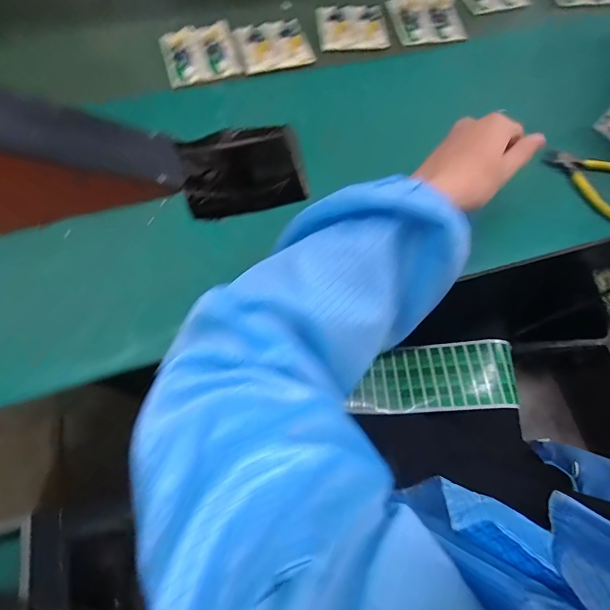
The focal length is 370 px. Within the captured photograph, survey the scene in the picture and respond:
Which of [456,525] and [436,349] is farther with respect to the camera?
[436,349]

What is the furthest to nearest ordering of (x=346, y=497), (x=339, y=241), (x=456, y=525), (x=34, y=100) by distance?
(x=34, y=100)
(x=339, y=241)
(x=456, y=525)
(x=346, y=497)

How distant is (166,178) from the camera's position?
1.322 ft

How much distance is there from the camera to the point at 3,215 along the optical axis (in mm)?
368

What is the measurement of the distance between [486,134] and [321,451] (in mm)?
299

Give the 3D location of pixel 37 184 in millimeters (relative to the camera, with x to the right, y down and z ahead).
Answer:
(-260, -117, 357)

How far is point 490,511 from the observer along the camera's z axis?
0.207 m

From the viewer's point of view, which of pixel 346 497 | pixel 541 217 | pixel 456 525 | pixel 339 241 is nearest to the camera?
pixel 346 497

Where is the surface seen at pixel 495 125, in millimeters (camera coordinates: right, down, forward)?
(164, -155, 312)

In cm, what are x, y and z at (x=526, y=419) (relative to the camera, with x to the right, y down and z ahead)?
(65.2, 33.6, 107.9)

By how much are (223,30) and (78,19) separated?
405mm

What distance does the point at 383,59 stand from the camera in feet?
1.691

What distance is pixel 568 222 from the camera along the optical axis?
44.6 cm

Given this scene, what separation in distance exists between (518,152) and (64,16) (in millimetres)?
862

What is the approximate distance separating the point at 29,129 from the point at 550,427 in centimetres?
130.8

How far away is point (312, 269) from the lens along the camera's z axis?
0.282m

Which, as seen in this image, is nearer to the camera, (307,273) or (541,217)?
(307,273)

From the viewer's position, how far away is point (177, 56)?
505 millimetres

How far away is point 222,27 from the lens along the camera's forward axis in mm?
519

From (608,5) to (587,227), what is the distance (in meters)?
0.455

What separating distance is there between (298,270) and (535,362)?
104.6 cm

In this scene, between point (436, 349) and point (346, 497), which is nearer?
point (346, 497)

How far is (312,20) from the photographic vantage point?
0.531 meters
